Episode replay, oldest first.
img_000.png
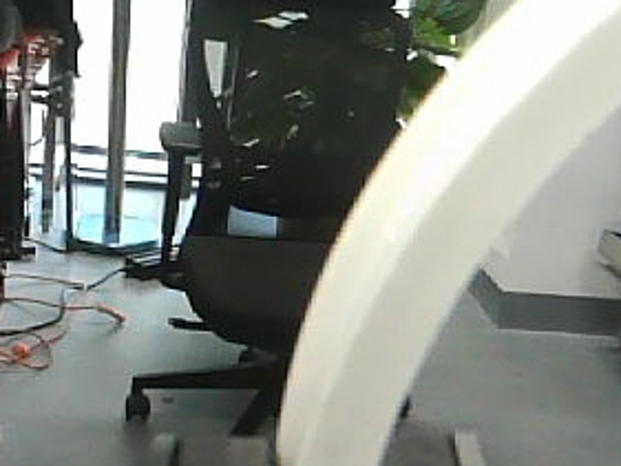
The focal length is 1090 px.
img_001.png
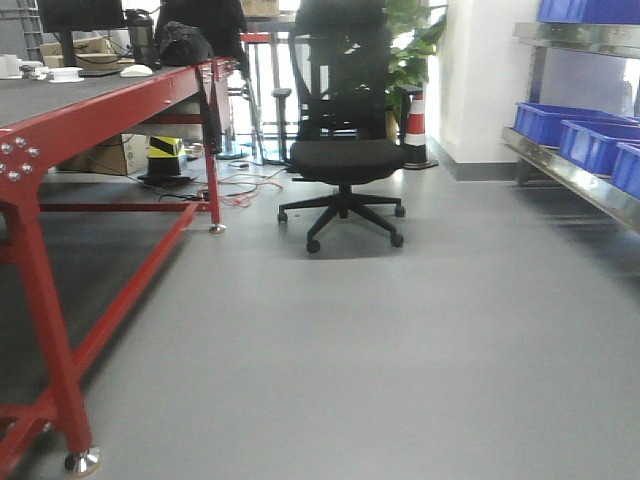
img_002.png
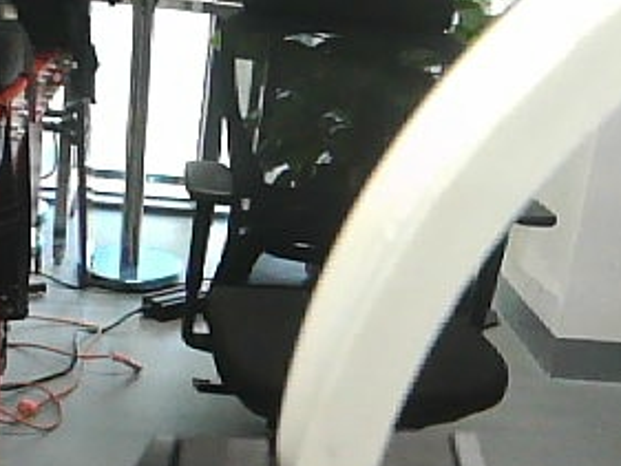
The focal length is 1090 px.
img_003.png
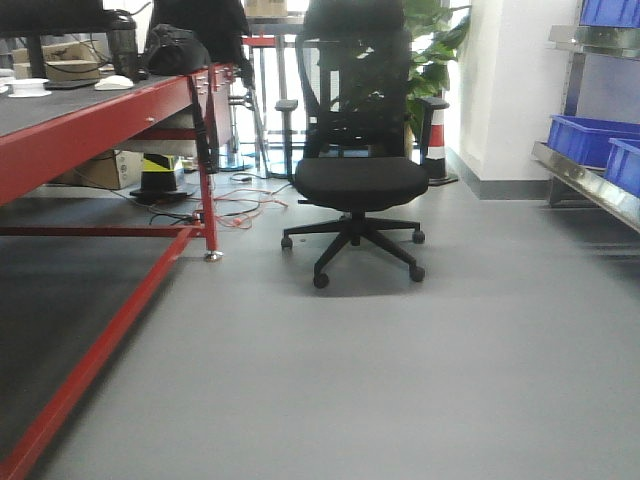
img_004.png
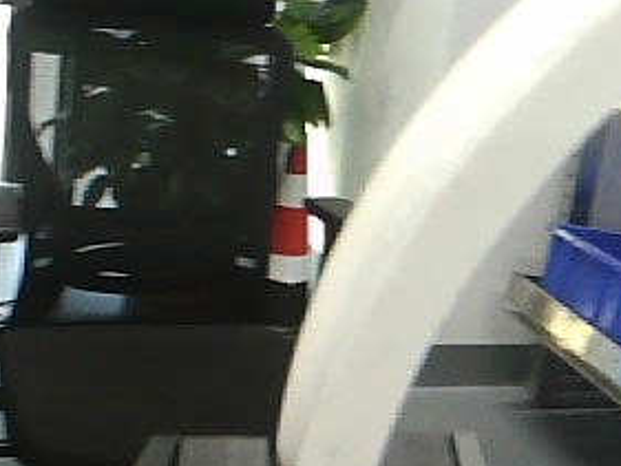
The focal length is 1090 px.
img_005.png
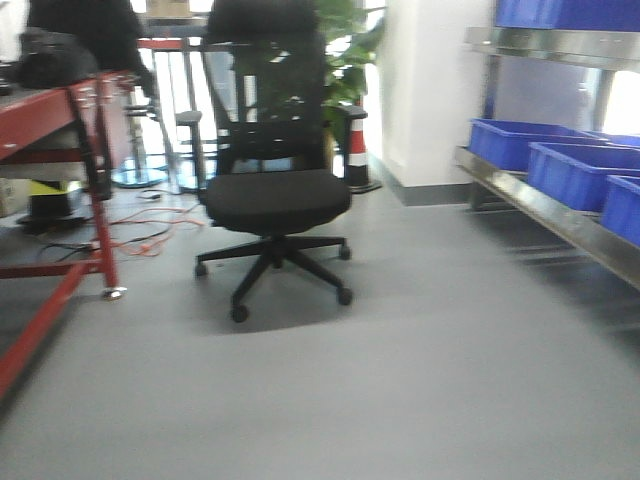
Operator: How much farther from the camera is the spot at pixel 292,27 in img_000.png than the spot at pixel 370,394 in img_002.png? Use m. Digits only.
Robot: 2.26
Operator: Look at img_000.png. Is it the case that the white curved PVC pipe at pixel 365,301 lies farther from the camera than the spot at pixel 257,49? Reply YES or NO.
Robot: NO
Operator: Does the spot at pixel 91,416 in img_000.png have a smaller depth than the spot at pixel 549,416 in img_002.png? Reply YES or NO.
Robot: YES
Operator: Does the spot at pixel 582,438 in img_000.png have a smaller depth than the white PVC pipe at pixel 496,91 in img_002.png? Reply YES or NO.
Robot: NO
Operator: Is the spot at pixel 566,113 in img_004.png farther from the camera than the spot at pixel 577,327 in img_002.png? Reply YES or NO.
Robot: NO
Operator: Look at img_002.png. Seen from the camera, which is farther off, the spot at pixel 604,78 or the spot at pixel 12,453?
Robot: spot at pixel 12,453
